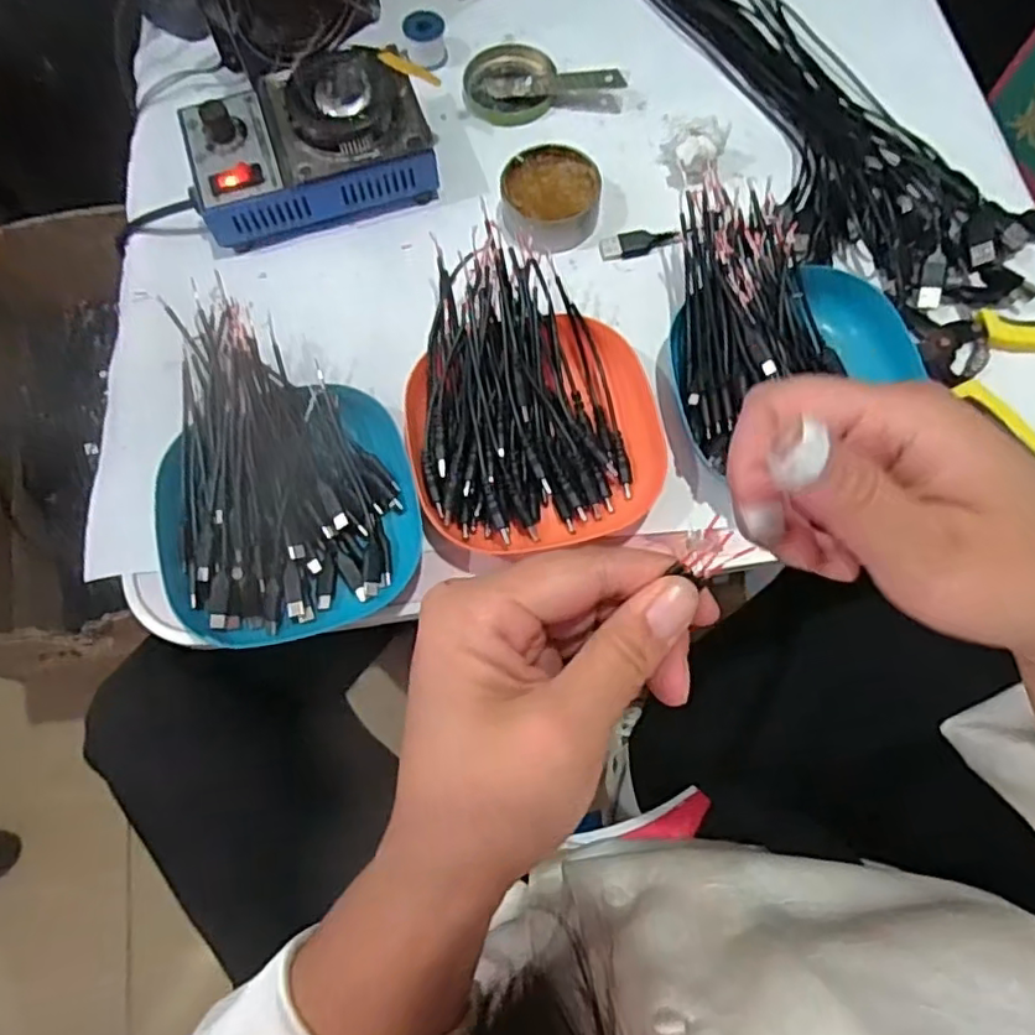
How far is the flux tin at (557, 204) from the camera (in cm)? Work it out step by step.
Edge pixels: (551, 143), (551, 252)
Actual size ~ 7.1 cm
Apparent size = 252 - 143 = 109 px
Focal length ~ 730 px
Depth = focal length * actual size / apparent size = 730 * 7.1 / 109 = 47.6 cm
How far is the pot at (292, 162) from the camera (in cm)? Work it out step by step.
Edge pixels: (191, 195), (431, 131)
Actual size ~ 16.1 cm
Apparent size = sqrt((431 - 191)**2 + (195 - 131)**2) = 248 px
Depth = focal length * actual size / apparent size = 730 * 16.1 / 248 = 47.4 cm
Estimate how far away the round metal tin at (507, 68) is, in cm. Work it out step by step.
Edge pixels: (463, 72), (556, 71)
Actual size ~ 6.7 cm
Apparent size = sqrt((556 - 463)**2 + (72 - 71)**2) = 93 px
Depth = focal length * actual size / apparent size = 730 * 6.7 / 93 = 52.6 cm
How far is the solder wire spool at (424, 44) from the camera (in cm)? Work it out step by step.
Edge pixels: (430, 10), (430, 71)
Actual size ~ 4.4 cm
Apparent size = 71 - 10 = 61 px
Depth = focal length * actual size / apparent size = 730 * 4.4 / 61 = 52.7 cm
